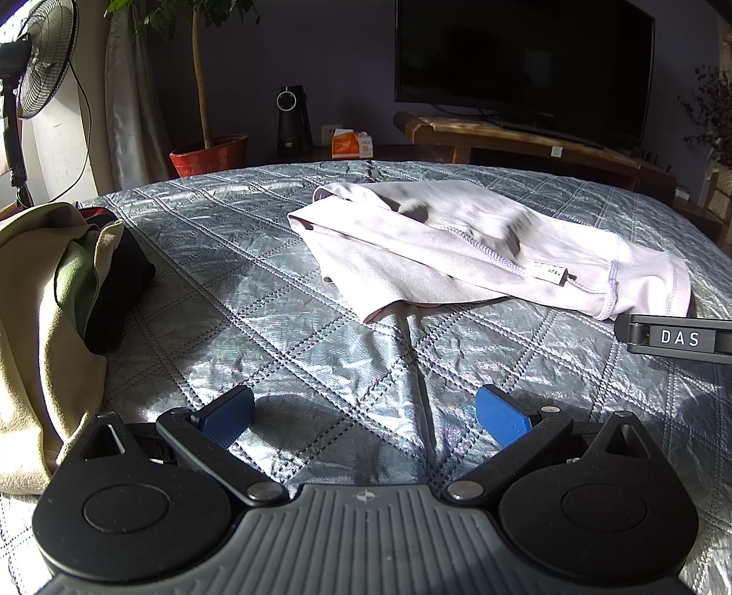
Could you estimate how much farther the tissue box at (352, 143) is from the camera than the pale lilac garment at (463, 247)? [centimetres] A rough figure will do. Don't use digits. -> seventy-four centimetres
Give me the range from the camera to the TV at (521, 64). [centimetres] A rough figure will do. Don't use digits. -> seventy-nine centimetres
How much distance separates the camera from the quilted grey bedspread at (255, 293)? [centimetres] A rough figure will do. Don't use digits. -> twenty-two centimetres
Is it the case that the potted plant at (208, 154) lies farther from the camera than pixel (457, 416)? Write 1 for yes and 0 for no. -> 1
